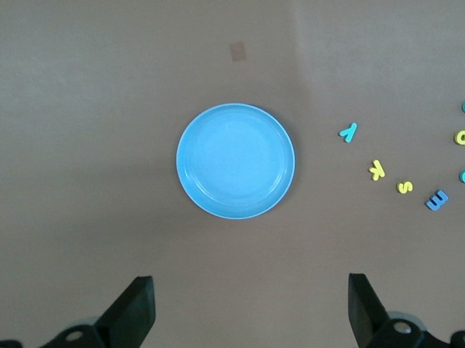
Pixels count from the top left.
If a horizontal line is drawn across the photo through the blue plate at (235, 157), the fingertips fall below it.
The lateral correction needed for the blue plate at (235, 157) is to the left.
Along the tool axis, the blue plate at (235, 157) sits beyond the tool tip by 41 centimetres.
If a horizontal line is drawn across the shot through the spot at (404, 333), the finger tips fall above it.
